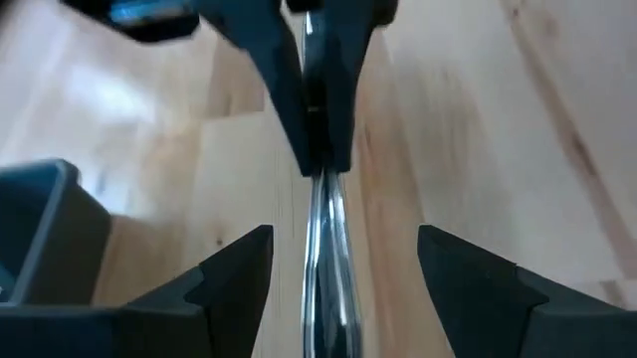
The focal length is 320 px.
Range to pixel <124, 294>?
17.5 centimetres.

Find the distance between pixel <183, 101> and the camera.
23.7 centimetres.

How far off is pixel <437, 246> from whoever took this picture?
9.2 centimetres.

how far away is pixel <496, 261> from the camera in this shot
7.7 centimetres.

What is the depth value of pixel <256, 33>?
11.7 centimetres.

